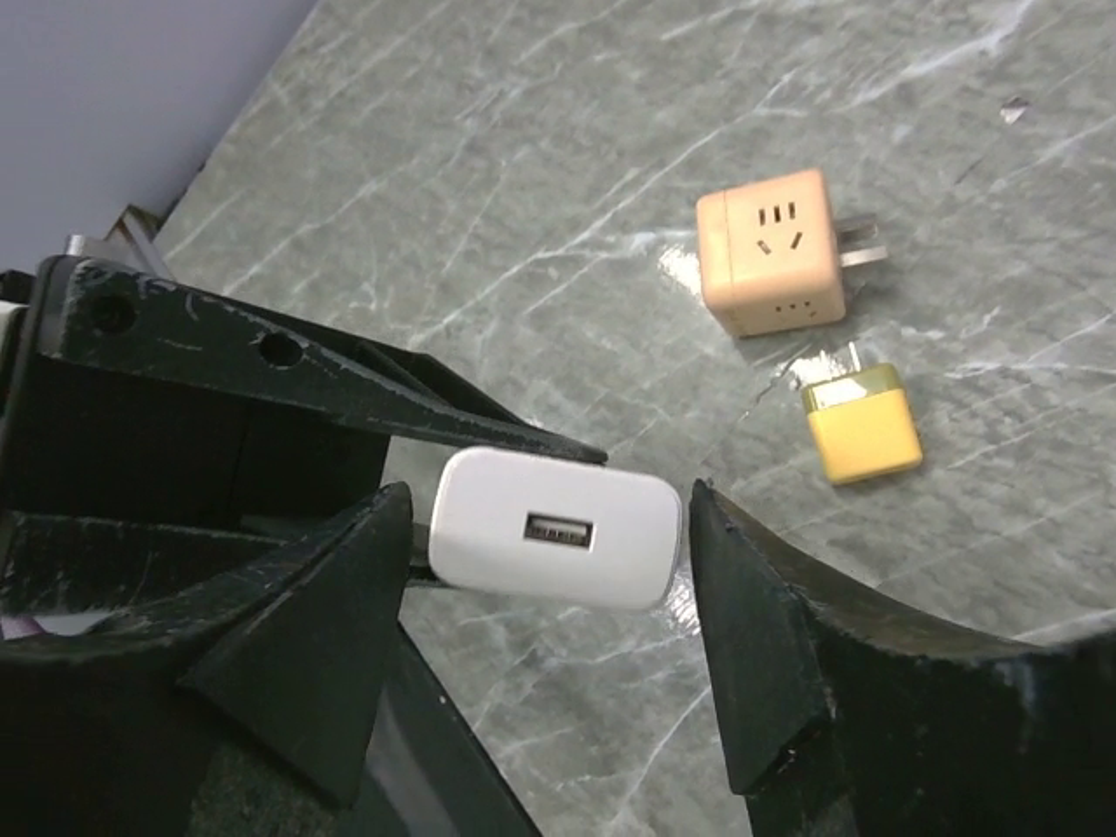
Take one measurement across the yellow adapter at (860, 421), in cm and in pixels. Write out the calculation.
Physical size ≈ 4.7 cm
Endpoints: (844, 373), (880, 475)
Size in pixels = √((880 - 844)² + (475 - 373)²) = 108 px
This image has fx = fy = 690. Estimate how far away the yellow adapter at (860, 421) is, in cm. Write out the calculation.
Depth = focal length × physical size / size in pixels = 690 × 4.7 / 108 = 30.0 cm
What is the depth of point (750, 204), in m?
0.303
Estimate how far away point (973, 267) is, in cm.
31.1
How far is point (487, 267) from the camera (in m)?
0.434
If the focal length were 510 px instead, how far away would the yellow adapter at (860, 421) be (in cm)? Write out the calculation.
Depth = focal length × physical size / size in pixels = 510 × 4.7 / 108 = 22.2 cm
